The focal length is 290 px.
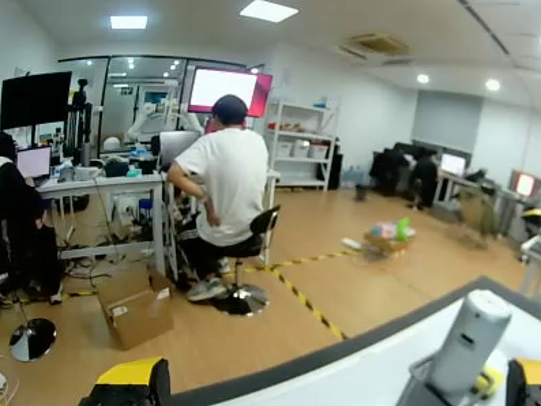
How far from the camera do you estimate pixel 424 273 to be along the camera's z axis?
228.0 cm

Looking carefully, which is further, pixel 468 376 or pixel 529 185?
pixel 529 185

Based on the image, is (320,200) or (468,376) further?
(320,200)

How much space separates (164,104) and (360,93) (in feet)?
12.52

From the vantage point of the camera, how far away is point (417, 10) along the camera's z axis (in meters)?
2.25

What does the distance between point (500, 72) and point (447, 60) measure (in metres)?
0.84

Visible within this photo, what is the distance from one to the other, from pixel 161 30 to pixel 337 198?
4267 millimetres

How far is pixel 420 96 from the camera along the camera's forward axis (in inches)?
202.67

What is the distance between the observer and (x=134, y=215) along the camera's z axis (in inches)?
109.13

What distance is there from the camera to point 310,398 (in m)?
0.30

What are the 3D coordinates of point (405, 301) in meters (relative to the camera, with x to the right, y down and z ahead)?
(0.959, 0.714, 1.832)

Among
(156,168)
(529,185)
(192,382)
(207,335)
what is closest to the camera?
(192,382)

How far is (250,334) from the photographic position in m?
1.48

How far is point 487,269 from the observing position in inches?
94.96

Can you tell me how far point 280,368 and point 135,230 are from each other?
2483mm

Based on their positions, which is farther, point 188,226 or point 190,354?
point 188,226

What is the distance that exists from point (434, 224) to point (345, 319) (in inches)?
116.61

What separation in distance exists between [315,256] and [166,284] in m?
1.41

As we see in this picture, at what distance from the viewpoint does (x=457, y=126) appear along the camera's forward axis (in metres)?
4.45

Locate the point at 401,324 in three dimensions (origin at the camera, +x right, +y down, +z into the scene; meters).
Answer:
(0.232, 0.222, 0.451)

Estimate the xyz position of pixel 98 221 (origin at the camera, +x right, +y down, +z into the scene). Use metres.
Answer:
(-2.011, 0.134, 2.912)

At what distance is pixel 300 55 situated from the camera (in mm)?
4561

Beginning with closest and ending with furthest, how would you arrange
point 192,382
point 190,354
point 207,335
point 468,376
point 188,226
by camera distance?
1. point 468,376
2. point 192,382
3. point 190,354
4. point 207,335
5. point 188,226
